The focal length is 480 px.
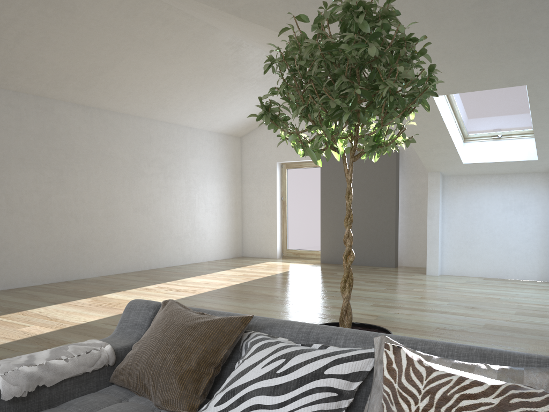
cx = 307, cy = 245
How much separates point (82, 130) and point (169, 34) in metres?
2.23

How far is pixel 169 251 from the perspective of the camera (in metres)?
9.24

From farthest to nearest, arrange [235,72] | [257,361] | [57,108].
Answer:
1. [235,72]
2. [57,108]
3. [257,361]

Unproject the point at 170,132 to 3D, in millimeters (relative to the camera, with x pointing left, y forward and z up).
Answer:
(2642, 9162, 2180)

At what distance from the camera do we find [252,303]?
18.5 ft

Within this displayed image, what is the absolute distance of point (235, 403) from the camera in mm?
1482

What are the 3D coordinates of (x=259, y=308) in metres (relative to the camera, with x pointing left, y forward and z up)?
(0.54, 5.37, -0.71)

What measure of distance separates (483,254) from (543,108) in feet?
8.82

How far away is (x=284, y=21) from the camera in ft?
16.5

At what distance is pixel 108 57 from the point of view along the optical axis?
6625 mm

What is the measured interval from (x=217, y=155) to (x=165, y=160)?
4.95ft

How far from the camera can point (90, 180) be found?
7724mm

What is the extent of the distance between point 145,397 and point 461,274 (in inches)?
270

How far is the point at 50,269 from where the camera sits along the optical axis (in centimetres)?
721

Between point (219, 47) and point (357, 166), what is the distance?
134 inches

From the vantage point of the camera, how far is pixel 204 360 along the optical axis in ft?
5.57

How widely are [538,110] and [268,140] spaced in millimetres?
6166

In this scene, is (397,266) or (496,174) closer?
(496,174)

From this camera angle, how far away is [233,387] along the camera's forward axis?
1.52 m

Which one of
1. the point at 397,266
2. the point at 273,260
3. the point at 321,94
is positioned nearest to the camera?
the point at 321,94

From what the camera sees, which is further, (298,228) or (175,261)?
(298,228)

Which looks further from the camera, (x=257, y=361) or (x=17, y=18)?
(x=17, y=18)

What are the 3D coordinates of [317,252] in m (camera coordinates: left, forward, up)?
(-0.21, 10.43, -0.15)
